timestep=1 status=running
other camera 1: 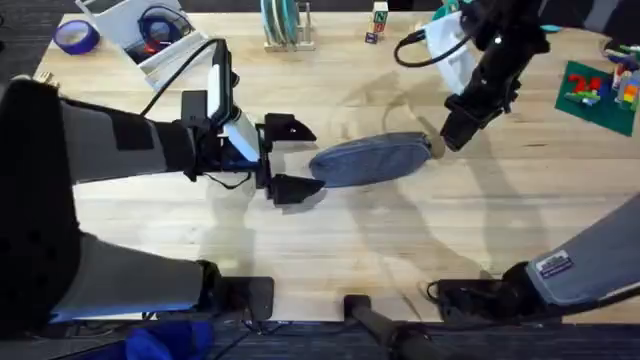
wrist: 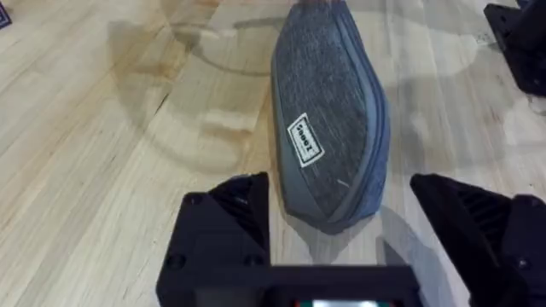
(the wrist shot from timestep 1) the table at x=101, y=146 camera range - 25.3 cm
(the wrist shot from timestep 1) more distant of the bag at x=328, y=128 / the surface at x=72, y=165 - the surface at x=72, y=165
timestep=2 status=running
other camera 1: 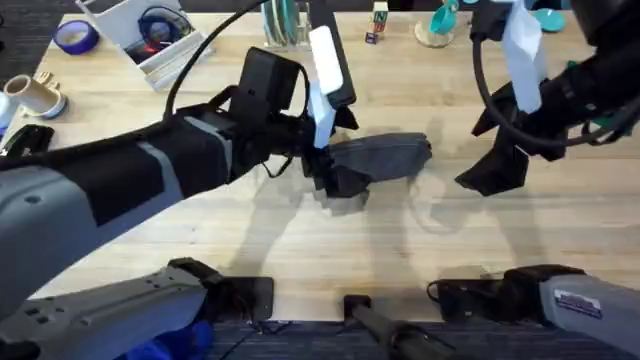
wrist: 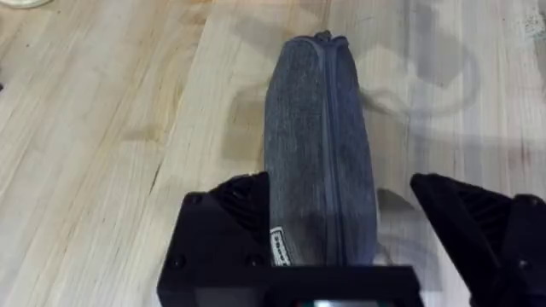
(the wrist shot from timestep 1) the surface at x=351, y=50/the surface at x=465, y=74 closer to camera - the surface at x=351, y=50
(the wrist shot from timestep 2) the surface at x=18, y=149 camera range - 30.7 cm
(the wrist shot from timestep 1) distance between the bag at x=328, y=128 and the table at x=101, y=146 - 18.3 cm
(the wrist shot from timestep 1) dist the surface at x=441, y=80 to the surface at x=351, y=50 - 21.9 cm
